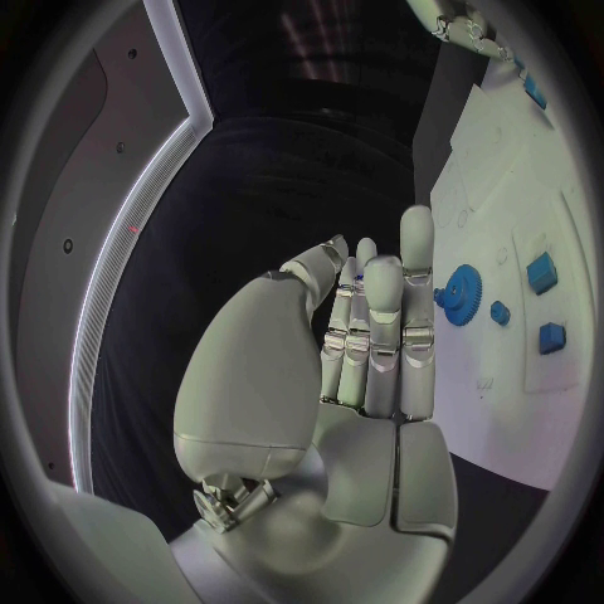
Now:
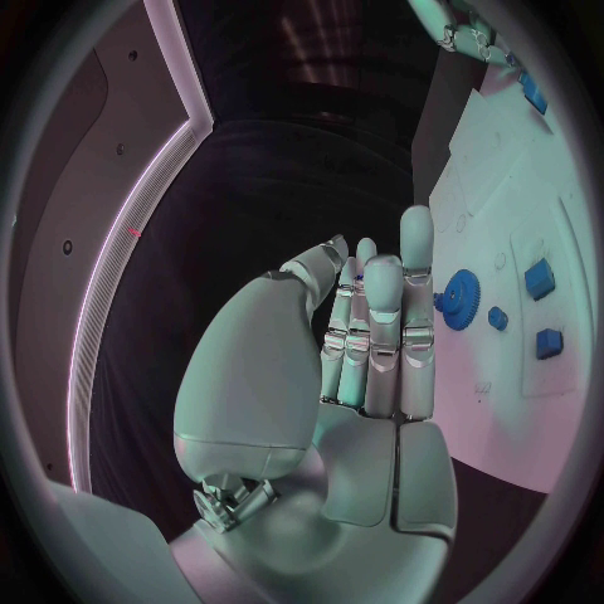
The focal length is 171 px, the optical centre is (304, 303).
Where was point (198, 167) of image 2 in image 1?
[198, 165]
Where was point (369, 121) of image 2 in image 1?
[370, 117]
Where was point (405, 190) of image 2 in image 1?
[406, 187]
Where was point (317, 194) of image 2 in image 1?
[318, 190]
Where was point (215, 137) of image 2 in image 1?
[216, 135]
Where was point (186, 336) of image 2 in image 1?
[187, 333]
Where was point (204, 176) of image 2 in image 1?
[204, 174]
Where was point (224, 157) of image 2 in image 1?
[224, 155]
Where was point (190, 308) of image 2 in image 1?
[191, 306]
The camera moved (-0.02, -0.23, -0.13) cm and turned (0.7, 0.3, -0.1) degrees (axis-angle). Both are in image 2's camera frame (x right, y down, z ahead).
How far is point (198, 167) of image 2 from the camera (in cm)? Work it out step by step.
Match in image 1: (198, 165)
Lens distortion: too large to triangulate
Depth by eye ≈ 92.6 cm
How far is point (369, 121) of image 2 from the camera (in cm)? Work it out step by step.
Match in image 1: (370, 117)
Lens distortion: too large to triangulate
Depth by eye ≈ 78.8 cm
